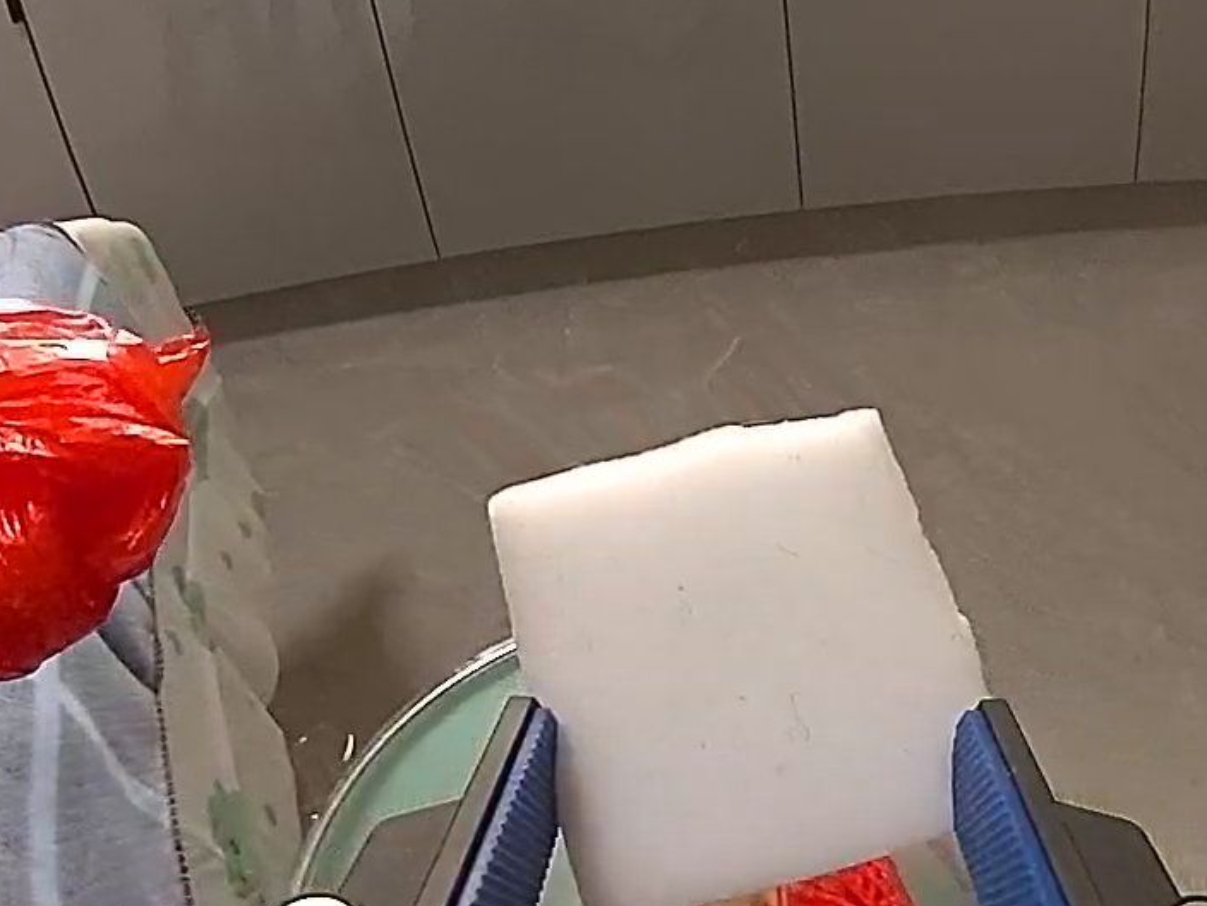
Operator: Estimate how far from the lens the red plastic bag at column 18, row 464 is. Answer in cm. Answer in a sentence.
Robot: From where the picture was taken, the red plastic bag at column 18, row 464 is about 12.4 cm away.
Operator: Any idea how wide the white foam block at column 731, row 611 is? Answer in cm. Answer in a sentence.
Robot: The white foam block at column 731, row 611 is approximately 5.1 cm in width.
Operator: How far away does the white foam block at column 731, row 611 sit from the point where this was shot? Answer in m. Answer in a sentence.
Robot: The white foam block at column 731, row 611 appears at a camera distance of 0.126 m.
